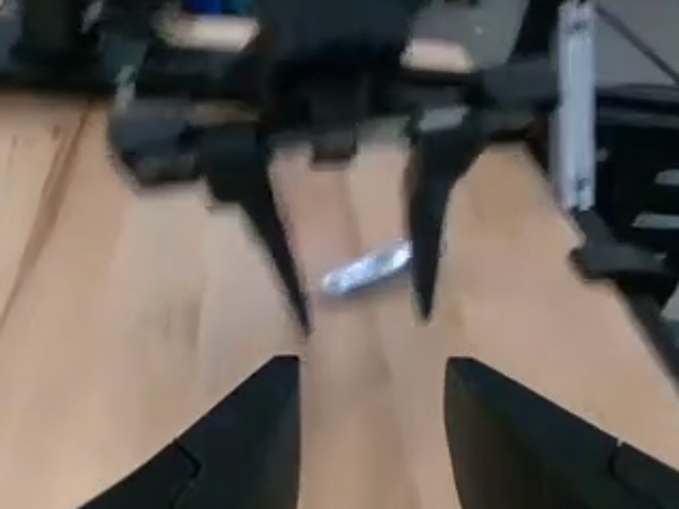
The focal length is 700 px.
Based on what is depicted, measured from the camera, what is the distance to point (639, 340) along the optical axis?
0.385m

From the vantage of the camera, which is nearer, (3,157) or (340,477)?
(340,477)

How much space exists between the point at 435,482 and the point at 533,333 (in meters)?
0.121

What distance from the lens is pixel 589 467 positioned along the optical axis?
0.069 meters

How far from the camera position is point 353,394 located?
1.047ft

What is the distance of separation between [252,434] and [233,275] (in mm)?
300

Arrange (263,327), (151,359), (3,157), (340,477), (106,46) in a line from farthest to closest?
1. (106,46)
2. (3,157)
3. (263,327)
4. (151,359)
5. (340,477)

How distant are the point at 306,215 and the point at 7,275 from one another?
0.174 metres

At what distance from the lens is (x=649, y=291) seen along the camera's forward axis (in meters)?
0.426

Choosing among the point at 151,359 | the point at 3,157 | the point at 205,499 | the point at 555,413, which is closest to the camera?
the point at 205,499

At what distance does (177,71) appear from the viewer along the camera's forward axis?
0.520 metres

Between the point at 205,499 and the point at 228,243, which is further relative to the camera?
the point at 228,243

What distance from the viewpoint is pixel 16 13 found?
544 millimetres

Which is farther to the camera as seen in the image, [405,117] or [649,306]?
[649,306]

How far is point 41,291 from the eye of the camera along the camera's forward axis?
339 mm

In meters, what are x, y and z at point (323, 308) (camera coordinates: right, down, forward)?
(-0.009, 0.028, 0.363)

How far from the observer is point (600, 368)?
0.361 m

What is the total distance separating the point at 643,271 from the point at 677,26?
397.5 centimetres

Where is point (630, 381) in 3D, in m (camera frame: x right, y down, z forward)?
(0.148, 0.065, 0.357)

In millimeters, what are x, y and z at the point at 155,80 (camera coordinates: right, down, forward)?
(-137, -129, 515)

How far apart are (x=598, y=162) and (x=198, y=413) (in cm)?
43.0

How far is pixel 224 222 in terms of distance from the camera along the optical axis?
0.412 meters

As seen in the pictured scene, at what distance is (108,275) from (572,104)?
1.133 ft
